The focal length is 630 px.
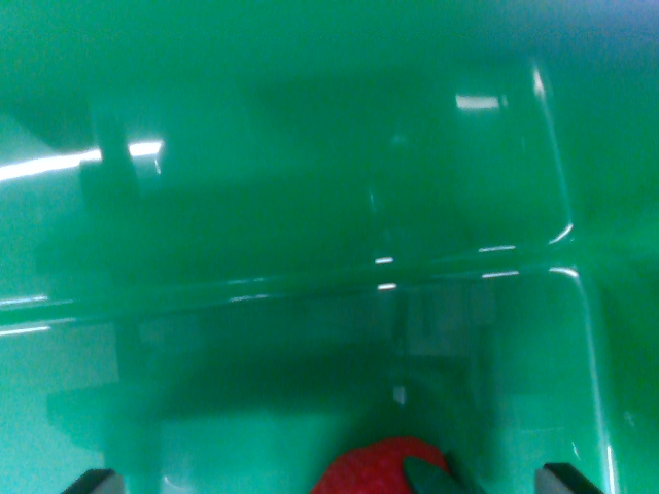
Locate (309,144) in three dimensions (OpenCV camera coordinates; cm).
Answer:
(-0.6, -2.7, 15.2)

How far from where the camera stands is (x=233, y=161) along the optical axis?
150mm

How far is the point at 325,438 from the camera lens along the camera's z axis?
6.05 inches

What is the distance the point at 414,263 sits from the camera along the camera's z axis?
6.09 inches

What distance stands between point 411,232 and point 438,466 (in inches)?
2.16

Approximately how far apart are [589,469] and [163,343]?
111mm

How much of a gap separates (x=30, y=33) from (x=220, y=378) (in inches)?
3.55

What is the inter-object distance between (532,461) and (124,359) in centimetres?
10.3

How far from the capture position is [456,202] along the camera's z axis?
0.156 metres

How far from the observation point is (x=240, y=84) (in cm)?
15.0

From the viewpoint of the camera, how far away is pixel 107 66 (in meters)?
0.146

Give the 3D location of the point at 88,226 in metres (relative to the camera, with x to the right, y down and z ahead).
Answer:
(-0.057, -0.006, 0.146)

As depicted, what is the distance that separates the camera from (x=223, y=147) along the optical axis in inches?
5.91

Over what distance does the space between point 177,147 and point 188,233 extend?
2.0 centimetres

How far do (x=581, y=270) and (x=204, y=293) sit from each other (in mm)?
93

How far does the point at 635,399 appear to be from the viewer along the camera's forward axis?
15.4 cm

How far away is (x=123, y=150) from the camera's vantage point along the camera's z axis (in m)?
0.147

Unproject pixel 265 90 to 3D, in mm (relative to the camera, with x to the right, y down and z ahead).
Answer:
(-16, -39, 151)
